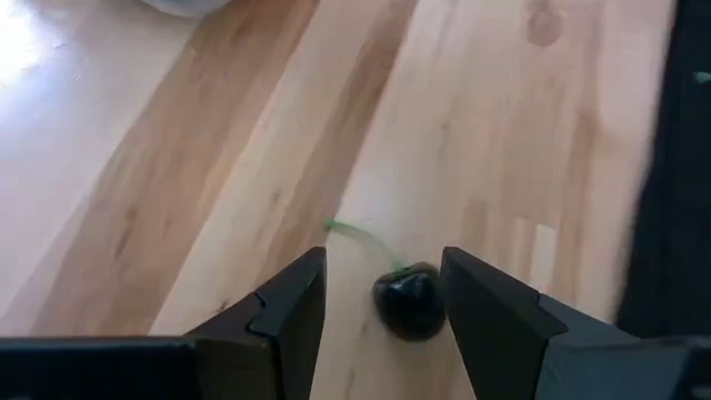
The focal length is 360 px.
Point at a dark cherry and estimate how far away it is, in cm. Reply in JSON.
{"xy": [406, 289], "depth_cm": 11.9}
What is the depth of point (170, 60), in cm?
15.5
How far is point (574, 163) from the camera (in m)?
0.161
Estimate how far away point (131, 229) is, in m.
0.131
